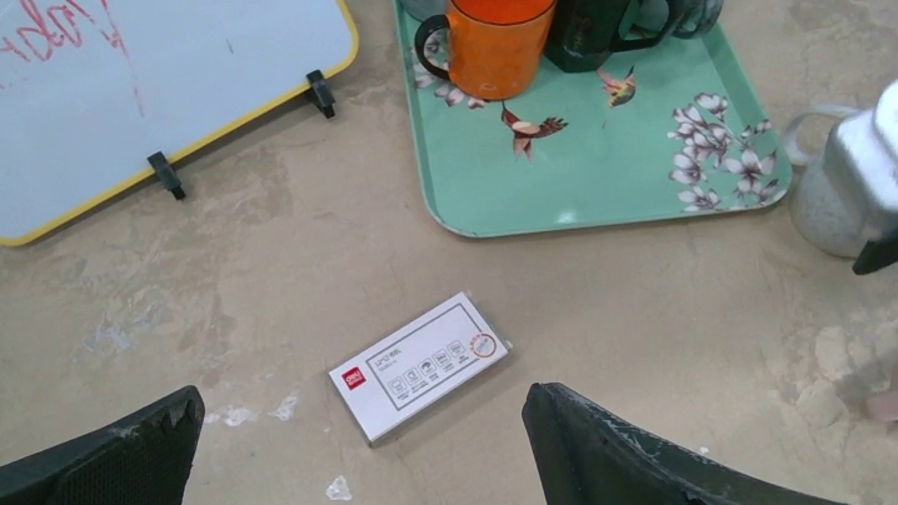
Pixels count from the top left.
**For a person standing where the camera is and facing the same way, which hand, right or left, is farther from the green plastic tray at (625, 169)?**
left

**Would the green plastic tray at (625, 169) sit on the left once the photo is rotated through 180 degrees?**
yes

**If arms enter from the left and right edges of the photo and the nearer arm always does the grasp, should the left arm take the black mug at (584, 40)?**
no

